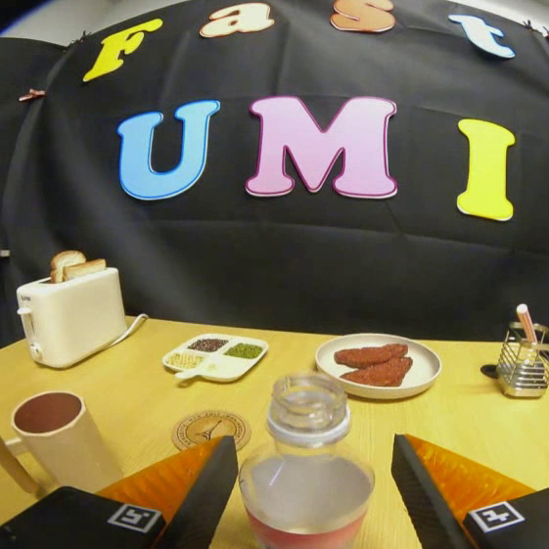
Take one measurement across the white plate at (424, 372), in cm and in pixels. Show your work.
Physical size ~ 18.9 cm
Opposite edges: (317, 366), (440, 366)
Size in the image = 440 - 317 = 123 px
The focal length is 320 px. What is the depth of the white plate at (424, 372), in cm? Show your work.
Distance = focal length * physical size / size in the image = 320 * 18.9 / 123 = 49.2 cm
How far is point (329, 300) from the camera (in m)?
0.722
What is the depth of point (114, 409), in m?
0.333
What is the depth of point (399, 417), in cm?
36.5
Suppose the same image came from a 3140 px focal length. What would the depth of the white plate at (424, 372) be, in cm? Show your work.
Distance = focal length * physical size / size in the image = 3140 * 18.9 / 123 = 482.5 cm
